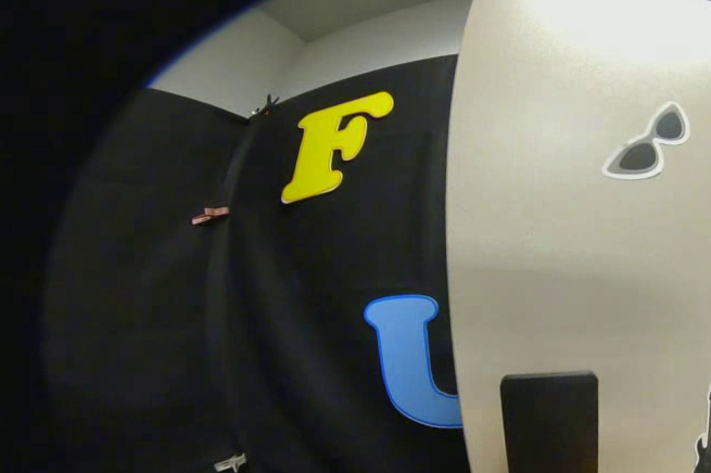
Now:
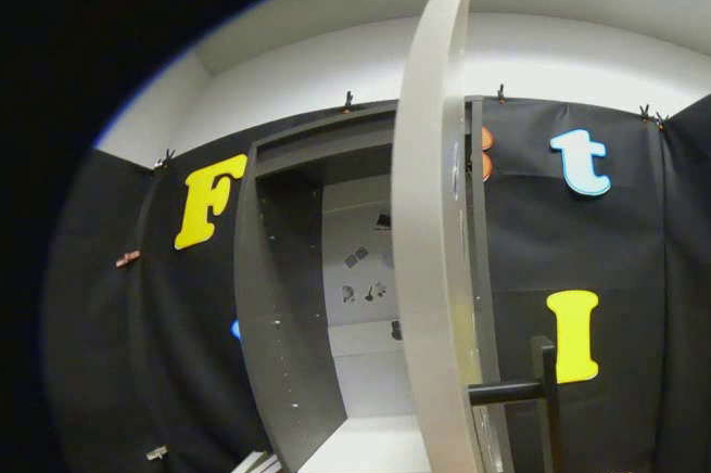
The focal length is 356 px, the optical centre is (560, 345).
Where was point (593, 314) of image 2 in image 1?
out of view
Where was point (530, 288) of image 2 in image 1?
hidden
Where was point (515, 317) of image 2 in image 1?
hidden
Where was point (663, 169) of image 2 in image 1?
out of view
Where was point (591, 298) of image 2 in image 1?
out of view
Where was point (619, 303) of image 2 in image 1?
out of view
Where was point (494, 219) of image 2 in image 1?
hidden
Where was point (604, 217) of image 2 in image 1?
out of view
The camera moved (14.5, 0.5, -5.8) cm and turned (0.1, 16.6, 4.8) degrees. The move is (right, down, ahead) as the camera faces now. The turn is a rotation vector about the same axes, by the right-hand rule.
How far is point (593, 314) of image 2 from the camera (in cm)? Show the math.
Same point in image 1: out of view, so can't triangulate
Depth by eye ≈ 109.2 cm
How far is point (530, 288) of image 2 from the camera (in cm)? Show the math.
Same point in image 1: hidden, so can't triangulate
Depth by eye ≈ 100.6 cm
